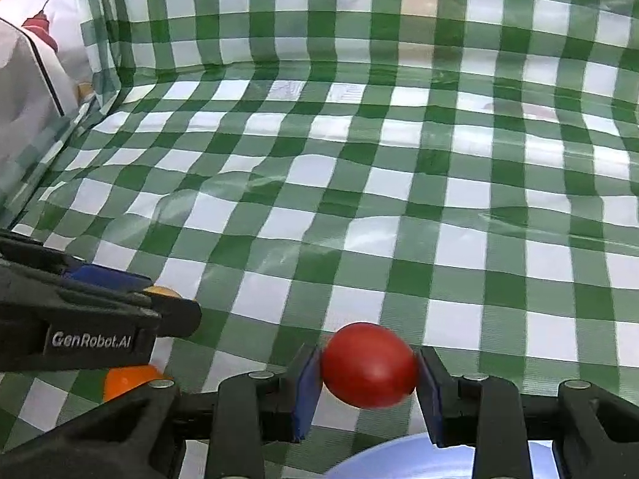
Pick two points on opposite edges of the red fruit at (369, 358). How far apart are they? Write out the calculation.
Actual size: about 2.6 cm
Edges: (369, 323), (369, 408)
Apparent size = 408 - 323 = 85 px
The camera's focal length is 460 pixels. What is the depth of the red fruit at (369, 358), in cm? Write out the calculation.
Distance = focal length * actual size / apparent size = 460 * 2.6 / 85 = 14.1 cm
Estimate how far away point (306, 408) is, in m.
0.103
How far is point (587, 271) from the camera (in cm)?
28.9
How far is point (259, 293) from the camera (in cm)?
28.9
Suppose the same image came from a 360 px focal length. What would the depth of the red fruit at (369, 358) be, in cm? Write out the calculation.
Distance = focal length * actual size / apparent size = 360 * 2.6 / 85 = 11.0 cm
